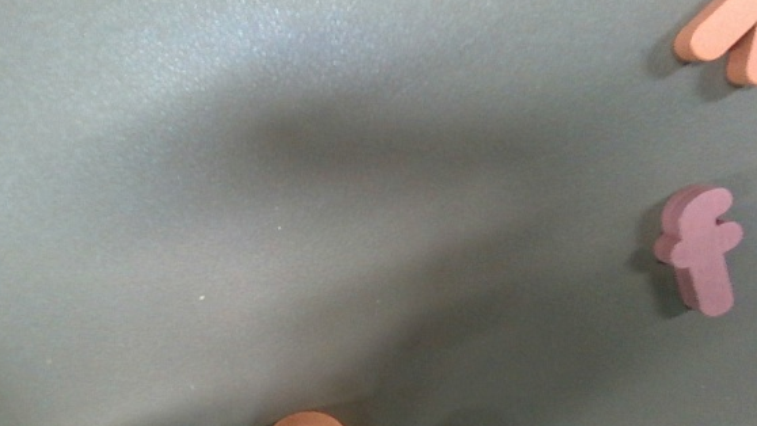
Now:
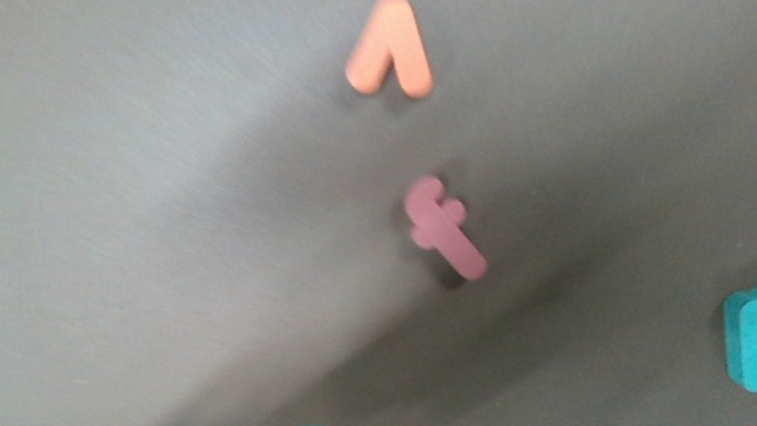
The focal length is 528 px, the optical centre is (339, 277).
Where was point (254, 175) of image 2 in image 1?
[511, 118]
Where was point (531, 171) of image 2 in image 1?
out of view
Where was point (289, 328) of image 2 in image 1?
[474, 309]
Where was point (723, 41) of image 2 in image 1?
out of view
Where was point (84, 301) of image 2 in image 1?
[243, 207]
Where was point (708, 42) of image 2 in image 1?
out of view
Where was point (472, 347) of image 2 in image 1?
[660, 386]
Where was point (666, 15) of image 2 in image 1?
out of view
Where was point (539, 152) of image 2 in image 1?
out of view
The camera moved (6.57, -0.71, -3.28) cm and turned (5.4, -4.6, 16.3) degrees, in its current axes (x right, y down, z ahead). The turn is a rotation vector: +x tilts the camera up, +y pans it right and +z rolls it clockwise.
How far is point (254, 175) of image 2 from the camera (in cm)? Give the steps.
In image 1: (511, 118)
Lens distortion: small
Corrected for the turn = (511, 118) rotated by (-5.4, 4.6, -16.3) degrees = (508, 120)
Parallax in x = 508 - 254 = 254 px
Pixels from centre = 508 - 339 = 169 px
Depth = (focal length · move right - pixels from centre · move ahead) / parallax = (528 · 6.57 - 169 · (-3.28)) / 254 = (3468.96 - (-554.32)) / 254 = 4023.28 / 254 = 15.8 cm
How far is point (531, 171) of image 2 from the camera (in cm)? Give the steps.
In image 1: out of view, so can't triangulate
Depth ≈ 15.7 cm
